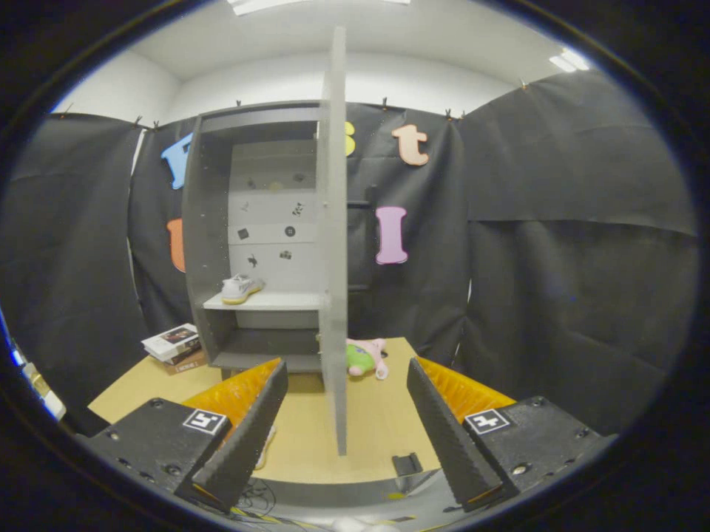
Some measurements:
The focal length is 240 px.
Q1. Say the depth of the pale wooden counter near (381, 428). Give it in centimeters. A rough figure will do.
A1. 49 cm.

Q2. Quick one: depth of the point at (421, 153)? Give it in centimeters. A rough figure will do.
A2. 112 cm.

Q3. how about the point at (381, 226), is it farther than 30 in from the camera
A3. Yes.

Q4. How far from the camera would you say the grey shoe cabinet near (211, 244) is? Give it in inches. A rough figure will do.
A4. 26 in.

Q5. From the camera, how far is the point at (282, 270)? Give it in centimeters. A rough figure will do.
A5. 86 cm.

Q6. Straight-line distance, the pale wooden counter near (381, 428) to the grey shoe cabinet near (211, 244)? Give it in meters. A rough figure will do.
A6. 0.78 m.

